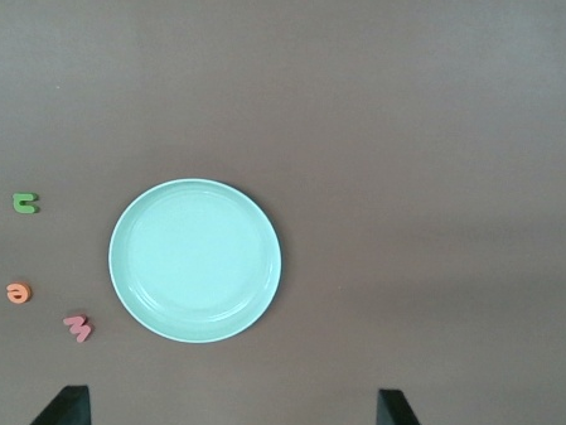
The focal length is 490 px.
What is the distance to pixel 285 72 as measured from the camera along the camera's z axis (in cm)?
54.5

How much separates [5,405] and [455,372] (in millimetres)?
587

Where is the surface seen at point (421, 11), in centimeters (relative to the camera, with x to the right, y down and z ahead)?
(15.0, -21.8, 53.7)

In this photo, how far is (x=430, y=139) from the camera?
0.564 metres

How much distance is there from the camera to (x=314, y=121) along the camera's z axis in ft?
1.828

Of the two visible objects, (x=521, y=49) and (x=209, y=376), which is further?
(x=209, y=376)

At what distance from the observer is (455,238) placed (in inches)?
23.19

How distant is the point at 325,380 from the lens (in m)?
0.622

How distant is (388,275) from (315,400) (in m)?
0.191

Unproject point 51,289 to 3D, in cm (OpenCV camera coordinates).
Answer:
(-28.6, 9.5, 59.0)

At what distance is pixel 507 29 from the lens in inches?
21.38

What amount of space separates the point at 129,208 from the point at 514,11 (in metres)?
0.477

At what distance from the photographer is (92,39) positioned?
0.533 meters

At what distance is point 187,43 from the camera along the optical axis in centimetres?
53.6

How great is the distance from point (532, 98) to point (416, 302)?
0.886ft

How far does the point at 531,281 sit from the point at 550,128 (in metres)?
0.186

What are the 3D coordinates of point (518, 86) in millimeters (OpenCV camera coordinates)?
(265, -142, 555)

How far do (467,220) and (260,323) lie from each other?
0.917ft

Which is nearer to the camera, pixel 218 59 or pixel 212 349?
pixel 218 59

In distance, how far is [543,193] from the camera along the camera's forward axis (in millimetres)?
581

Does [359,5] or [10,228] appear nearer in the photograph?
[359,5]
